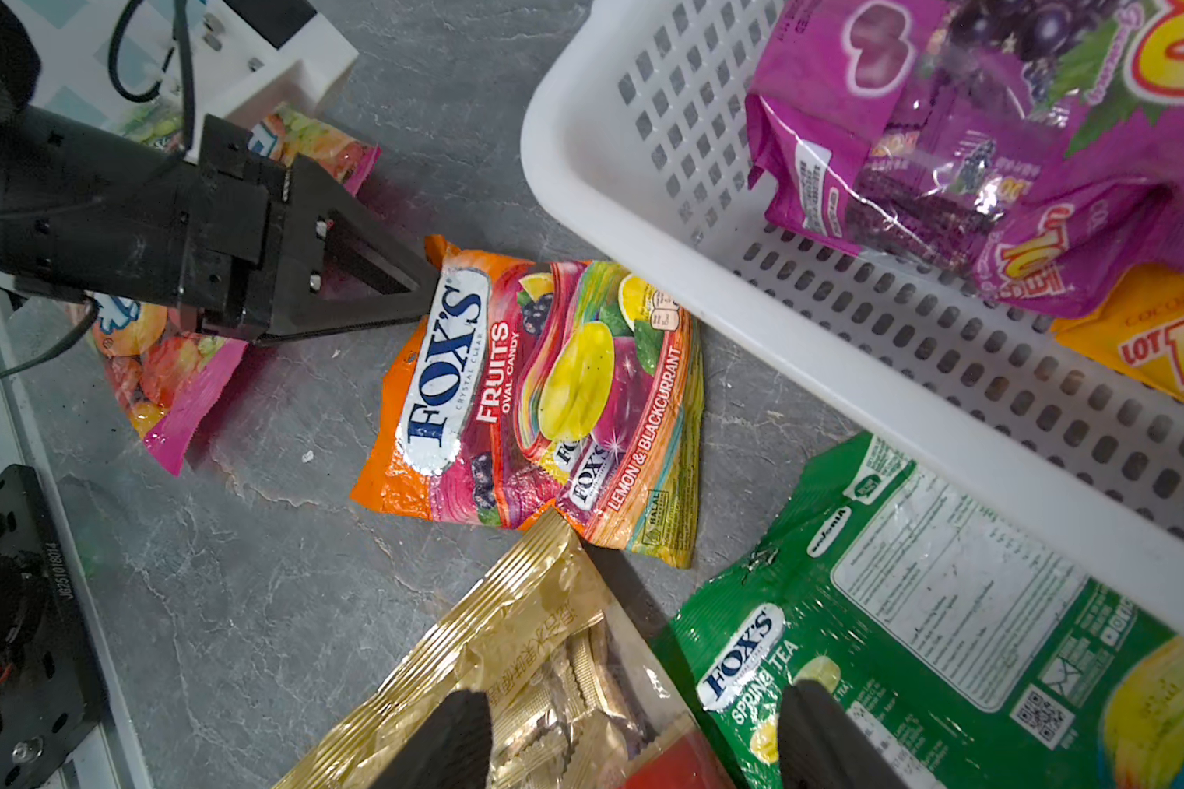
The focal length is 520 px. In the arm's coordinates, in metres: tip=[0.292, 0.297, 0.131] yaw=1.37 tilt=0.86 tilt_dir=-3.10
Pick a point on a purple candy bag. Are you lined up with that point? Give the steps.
Purple candy bag: pixel (1041, 132)
Going straight down, the gripper lands at: (714, 688)
Error right in the picture ≈ 0.121 m
Error up in the picture ≈ 0.161 m
Picture right, in the arm's axes = (cos(yaw), sin(yaw)) = (cos(1.37), sin(1.37)) = (0.199, 0.980)
Picture up, in the arm's axes = (-sin(yaw), cos(yaw)) = (-0.980, 0.199)
Move = error right × picture right + error up × picture up = 0.121 × (0.199, 0.980) + 0.161 × (-0.980, 0.199) = (-0.134, 0.151) m
Target = tip + move = (0.292, 0.297) + (-0.134, 0.151) = (0.158, 0.448) m
Distance to move = √((-0.134)² + 0.151²) = 0.202 m
Lined up (within 0.02 m)? 0.202 ≥ 0.02, so no
